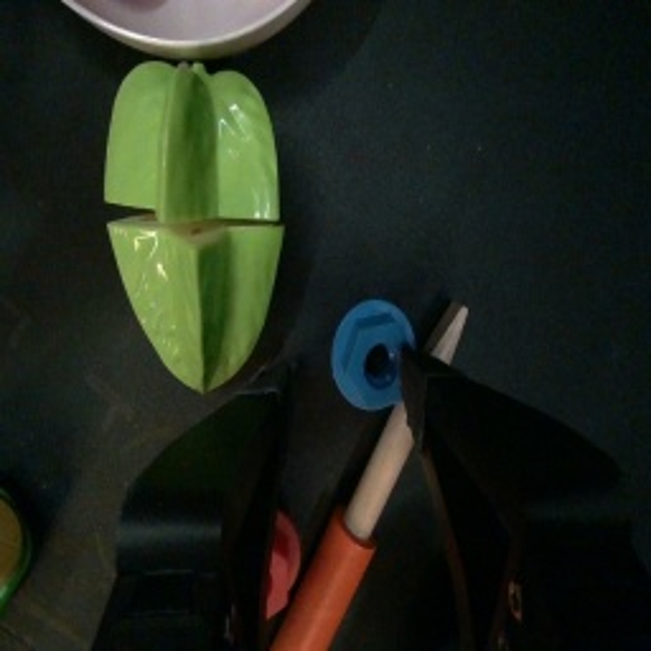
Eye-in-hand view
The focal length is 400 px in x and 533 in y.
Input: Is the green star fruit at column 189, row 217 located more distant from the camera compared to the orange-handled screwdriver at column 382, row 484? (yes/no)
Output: No
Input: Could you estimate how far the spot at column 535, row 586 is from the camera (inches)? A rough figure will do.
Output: 3 in
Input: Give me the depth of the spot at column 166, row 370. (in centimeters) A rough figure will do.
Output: 15 cm
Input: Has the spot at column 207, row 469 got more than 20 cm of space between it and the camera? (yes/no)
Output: No
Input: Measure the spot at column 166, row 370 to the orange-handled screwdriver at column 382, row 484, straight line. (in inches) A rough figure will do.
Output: 3 in
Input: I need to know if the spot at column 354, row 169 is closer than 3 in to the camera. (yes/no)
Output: No
